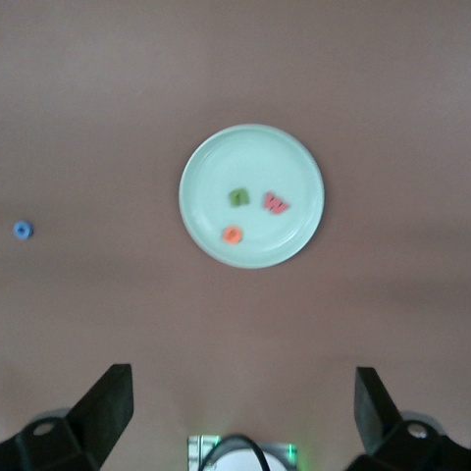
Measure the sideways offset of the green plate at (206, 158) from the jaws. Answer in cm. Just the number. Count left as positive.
7.7

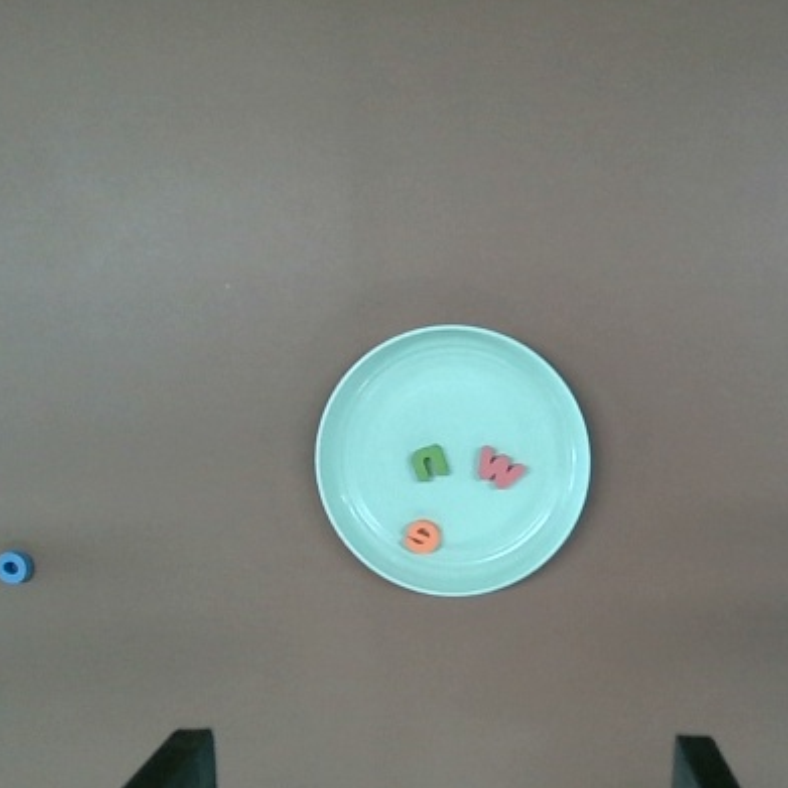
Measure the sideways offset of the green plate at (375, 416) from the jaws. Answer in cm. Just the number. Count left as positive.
7.9

